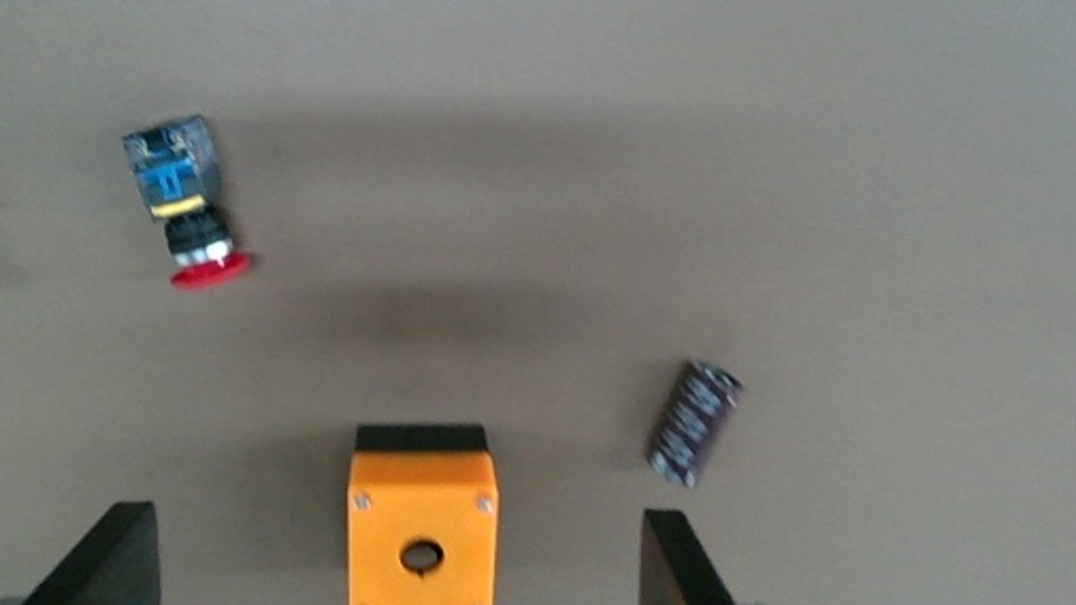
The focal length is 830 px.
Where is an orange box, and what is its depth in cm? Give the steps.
Position in the image: (425, 486)
Edges: (350, 525), (495, 525)
Span in pixels = 495 - 350 = 145 px
True span ≈ 7.0 cm
Distance = focal length * true span / span in pixels = 830 * 7.0 / 145 = 40.1 cm
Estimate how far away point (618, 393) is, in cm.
45.8
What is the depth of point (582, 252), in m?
0.434
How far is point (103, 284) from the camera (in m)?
0.421
